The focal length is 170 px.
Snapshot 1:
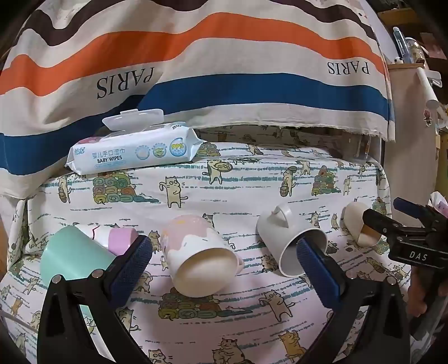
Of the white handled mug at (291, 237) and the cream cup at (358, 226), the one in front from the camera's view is the white handled mug.
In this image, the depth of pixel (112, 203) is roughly 23.3 centimeters.
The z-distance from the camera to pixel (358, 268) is 20.1 centimeters.
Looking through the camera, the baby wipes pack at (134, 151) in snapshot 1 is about 21.0 centimeters away.
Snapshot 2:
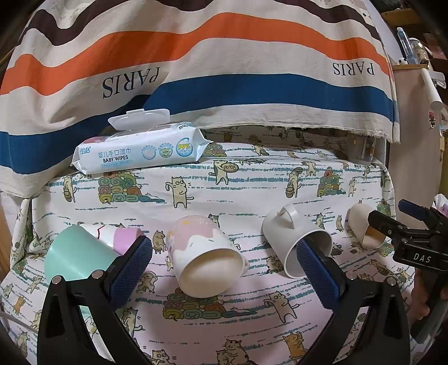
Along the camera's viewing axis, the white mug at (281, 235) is 23.8 centimeters out.
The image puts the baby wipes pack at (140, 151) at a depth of 21.3 centimeters.
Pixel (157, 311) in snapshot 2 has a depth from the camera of 15.9 centimeters.
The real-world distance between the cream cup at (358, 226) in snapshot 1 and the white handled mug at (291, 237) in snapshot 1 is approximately 19.2 centimeters.
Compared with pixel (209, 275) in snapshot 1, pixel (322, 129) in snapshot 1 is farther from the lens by 27.3 centimeters.
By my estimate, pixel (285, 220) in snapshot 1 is 23.7 centimeters from the camera.
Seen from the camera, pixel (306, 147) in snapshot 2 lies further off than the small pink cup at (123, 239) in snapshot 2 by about 20.2 centimeters.
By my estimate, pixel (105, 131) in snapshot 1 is 25.2 centimeters from the camera.
